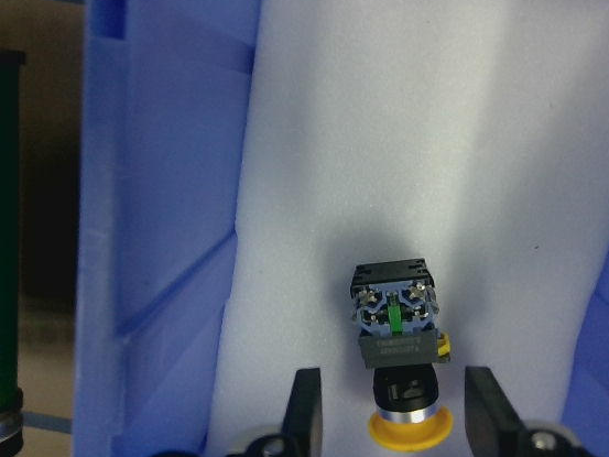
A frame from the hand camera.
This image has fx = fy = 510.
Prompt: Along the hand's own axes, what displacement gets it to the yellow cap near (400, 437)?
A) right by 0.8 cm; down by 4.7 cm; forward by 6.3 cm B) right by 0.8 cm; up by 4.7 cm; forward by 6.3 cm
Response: A) right by 0.8 cm; down by 4.7 cm; forward by 6.3 cm

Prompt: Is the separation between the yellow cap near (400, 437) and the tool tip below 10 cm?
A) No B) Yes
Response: B) Yes

